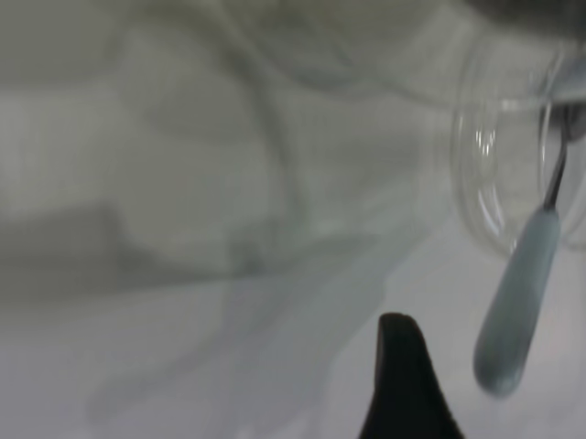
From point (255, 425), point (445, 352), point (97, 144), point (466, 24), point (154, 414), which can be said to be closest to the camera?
point (97, 144)

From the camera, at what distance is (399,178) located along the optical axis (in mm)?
186

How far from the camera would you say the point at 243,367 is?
0.529ft

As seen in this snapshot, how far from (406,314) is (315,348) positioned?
0.042 m

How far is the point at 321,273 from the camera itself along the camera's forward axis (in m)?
0.173

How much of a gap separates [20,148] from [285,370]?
9.7 cm

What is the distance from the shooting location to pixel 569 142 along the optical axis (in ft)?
0.780

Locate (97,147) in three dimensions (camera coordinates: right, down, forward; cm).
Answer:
(-4.5, -1.7, 12.5)

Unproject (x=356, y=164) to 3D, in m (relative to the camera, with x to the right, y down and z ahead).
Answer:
(0.018, -0.019, 0.173)

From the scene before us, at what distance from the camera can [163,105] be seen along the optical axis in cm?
13.3

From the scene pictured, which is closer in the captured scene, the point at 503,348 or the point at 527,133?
the point at 503,348

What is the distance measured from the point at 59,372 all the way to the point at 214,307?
0.041 metres

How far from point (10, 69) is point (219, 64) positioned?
4.7 centimetres

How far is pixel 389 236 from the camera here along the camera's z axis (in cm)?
18.8

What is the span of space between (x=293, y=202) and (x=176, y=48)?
0.174 ft

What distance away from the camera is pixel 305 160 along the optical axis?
6.33 inches

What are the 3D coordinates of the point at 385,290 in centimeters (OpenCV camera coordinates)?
(2.9, 2.2, 19.2)

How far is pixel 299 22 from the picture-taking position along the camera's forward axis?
151mm

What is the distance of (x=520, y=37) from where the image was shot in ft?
0.683

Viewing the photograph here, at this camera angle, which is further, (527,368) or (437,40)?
(527,368)

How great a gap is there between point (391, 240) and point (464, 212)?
3.8cm

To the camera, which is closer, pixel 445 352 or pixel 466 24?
pixel 466 24

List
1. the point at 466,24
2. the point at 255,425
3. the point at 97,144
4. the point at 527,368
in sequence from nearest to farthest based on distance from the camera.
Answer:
the point at 97,144 < the point at 255,425 < the point at 466,24 < the point at 527,368
